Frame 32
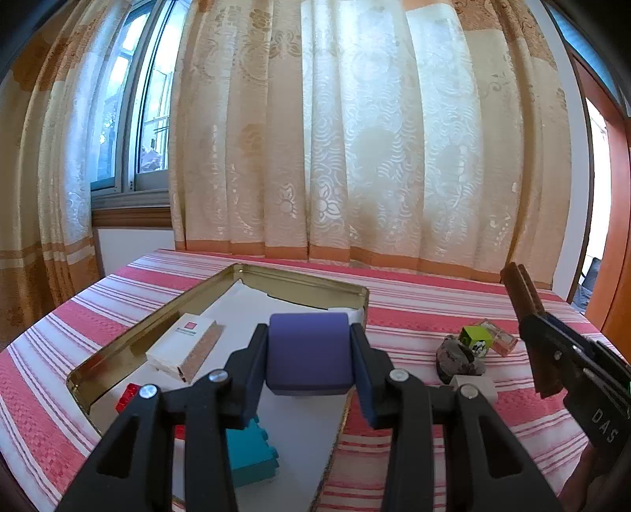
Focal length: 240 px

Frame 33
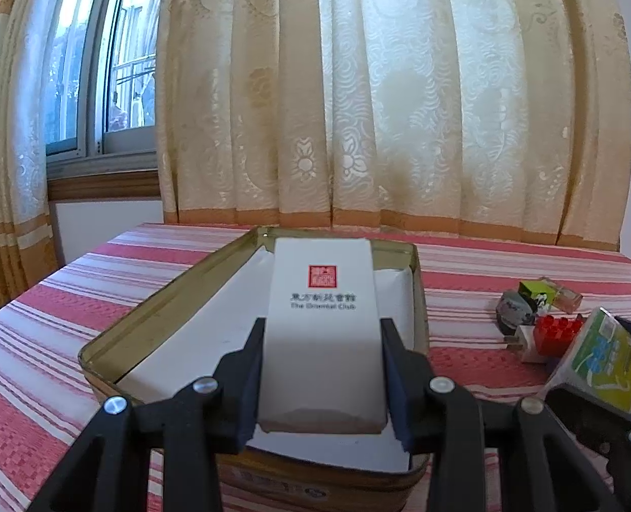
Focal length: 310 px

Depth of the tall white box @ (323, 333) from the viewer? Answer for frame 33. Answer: 10.3 cm.
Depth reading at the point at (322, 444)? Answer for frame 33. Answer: 15.1 cm.
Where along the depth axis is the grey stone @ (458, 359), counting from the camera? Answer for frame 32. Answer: 19.9 cm.
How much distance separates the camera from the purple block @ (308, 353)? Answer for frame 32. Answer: 10.1 cm.
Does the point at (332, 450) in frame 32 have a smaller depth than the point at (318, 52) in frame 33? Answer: Yes.
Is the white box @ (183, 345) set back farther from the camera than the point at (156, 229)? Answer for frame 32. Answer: No.
